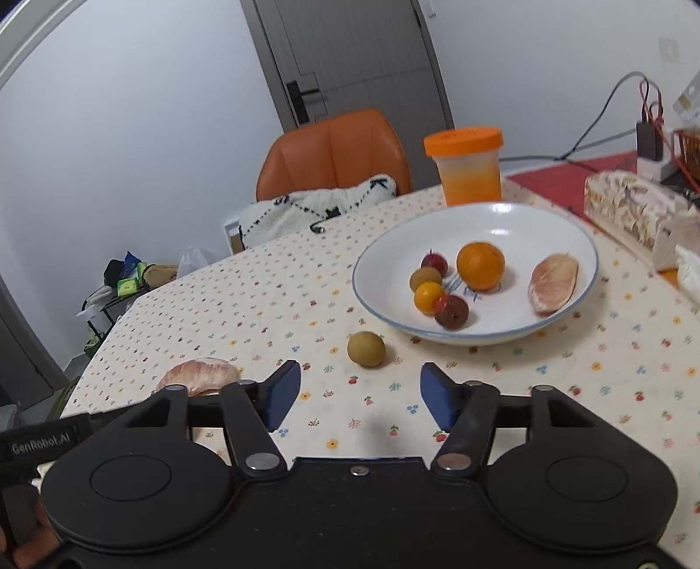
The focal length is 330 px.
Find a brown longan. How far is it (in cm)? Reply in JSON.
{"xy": [366, 349], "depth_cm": 22.3}
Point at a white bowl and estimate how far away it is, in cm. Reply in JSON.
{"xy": [525, 228], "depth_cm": 28.3}
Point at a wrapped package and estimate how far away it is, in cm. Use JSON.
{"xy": [634, 210], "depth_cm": 21.3}
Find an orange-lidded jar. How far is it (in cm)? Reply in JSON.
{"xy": [468, 166], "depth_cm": 34.6}
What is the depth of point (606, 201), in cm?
26.1
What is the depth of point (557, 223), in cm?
25.4
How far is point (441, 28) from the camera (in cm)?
115.8
